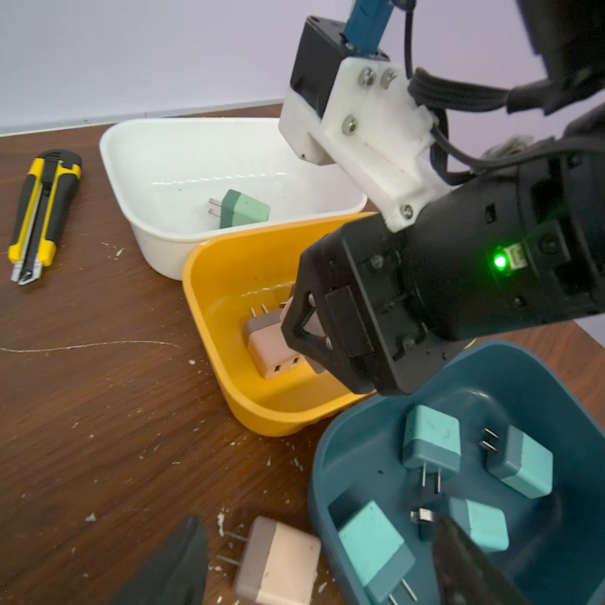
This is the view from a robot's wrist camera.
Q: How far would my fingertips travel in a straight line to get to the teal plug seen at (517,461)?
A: approx. 25.6 cm
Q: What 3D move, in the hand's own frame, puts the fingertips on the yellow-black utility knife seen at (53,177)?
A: left by 25.5 cm, up by 6.2 cm and forward by 29.7 cm
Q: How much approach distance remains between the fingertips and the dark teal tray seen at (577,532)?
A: approx. 11.0 cm
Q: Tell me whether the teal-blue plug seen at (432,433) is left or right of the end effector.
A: right
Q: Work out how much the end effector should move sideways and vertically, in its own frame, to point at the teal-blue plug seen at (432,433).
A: right by 9.6 cm and down by 10.7 cm
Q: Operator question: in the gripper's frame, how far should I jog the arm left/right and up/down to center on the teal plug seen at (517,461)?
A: right by 16.8 cm and down by 13.0 cm
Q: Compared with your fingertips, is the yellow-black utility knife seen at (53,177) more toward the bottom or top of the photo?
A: top
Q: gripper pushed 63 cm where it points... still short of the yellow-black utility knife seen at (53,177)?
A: nope
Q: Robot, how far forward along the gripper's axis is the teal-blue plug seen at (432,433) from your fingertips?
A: approx. 14.8 cm
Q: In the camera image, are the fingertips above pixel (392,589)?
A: yep
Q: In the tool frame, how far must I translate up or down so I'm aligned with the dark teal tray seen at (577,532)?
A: down by 16.7 cm
